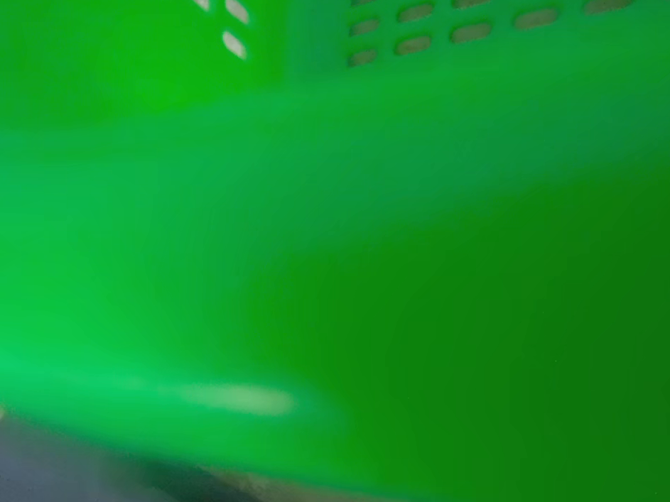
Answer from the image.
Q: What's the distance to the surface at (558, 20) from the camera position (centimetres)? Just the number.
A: 10.8
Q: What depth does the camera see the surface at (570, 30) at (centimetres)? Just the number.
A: 10.5
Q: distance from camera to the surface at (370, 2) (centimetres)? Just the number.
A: 11.9
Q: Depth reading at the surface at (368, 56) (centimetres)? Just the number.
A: 11.7
